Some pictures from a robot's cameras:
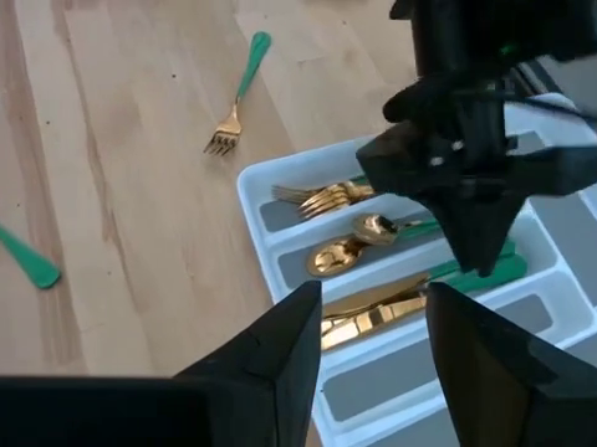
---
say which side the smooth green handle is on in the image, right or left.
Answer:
Left.
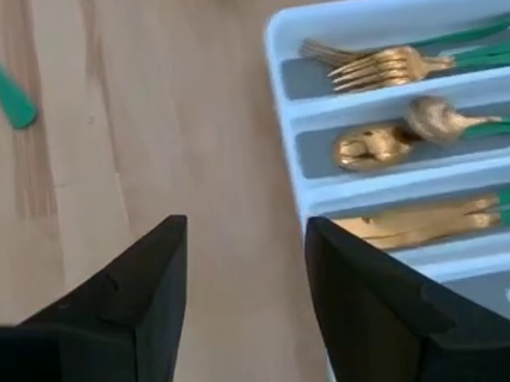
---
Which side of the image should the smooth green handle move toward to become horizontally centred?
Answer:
Right.
